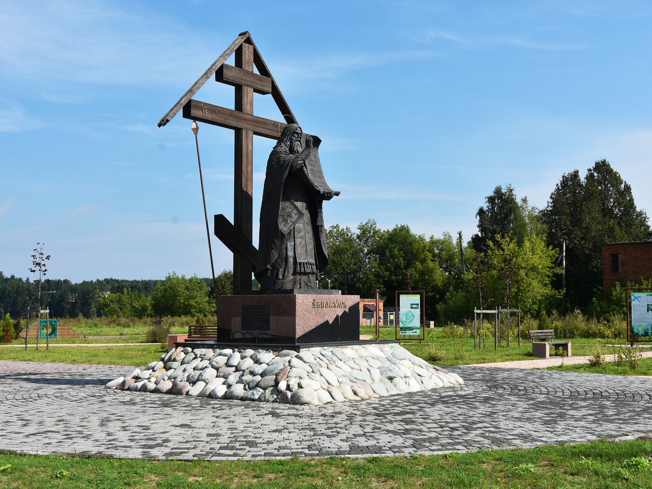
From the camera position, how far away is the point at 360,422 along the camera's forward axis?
740cm

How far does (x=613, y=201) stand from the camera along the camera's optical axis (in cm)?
5434

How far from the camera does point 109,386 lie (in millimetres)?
11060

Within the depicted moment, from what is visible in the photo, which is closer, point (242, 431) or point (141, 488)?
point (141, 488)

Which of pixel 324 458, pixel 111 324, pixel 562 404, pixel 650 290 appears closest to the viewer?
pixel 324 458

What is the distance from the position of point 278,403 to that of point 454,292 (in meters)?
46.1

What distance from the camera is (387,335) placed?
30135 mm

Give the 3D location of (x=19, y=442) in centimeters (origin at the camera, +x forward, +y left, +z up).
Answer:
(617, 306, -198)

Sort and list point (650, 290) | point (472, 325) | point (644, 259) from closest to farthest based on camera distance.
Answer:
point (650, 290)
point (472, 325)
point (644, 259)

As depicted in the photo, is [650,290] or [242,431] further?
[650,290]

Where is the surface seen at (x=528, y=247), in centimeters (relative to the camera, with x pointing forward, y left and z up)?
(4146, -1368, -19)

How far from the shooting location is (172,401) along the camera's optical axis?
364 inches

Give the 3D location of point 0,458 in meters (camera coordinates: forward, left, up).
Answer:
(5.44, 2.85, -1.88)

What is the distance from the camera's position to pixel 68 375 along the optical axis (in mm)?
13629

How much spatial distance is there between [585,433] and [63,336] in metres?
29.6

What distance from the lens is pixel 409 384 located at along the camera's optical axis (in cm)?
1040

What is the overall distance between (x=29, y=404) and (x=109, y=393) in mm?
1458

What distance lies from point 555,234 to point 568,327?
24637mm

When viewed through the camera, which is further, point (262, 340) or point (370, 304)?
point (370, 304)

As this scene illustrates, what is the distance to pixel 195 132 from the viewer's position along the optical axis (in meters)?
11.7

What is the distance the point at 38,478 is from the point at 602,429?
5.71m

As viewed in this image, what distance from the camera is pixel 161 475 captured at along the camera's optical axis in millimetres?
4901

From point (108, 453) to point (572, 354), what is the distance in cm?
1652
